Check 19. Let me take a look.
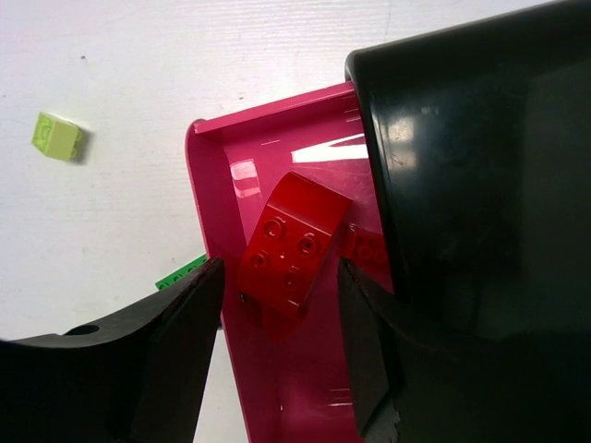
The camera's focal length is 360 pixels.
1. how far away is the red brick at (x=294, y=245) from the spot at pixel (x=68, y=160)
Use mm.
About 272 millimetres
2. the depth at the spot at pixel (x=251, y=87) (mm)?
About 313 millimetres
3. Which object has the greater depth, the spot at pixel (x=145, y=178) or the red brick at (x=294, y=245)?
The spot at pixel (x=145, y=178)
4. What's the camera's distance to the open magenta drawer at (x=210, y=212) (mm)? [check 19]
About 163 millimetres
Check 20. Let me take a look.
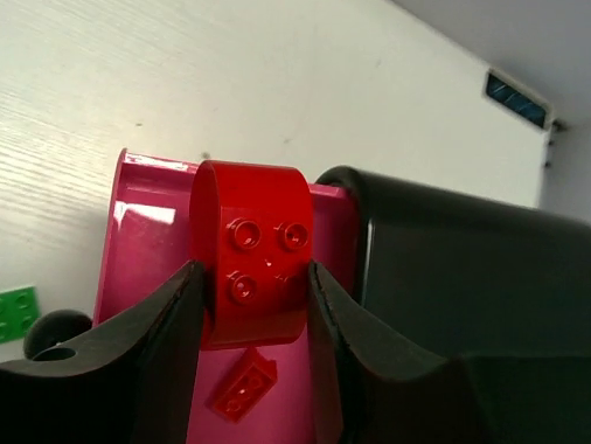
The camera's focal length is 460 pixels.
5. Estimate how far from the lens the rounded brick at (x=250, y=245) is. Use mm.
About 136 millimetres
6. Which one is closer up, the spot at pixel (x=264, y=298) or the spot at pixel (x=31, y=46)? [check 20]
The spot at pixel (x=264, y=298)
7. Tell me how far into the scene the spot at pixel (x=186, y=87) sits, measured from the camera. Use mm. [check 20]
About 357 millimetres
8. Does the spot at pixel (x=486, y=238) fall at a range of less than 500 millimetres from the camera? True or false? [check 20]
True
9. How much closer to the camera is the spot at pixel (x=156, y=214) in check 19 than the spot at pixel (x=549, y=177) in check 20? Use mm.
276 millimetres
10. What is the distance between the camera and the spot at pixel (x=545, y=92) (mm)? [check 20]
About 545 millimetres
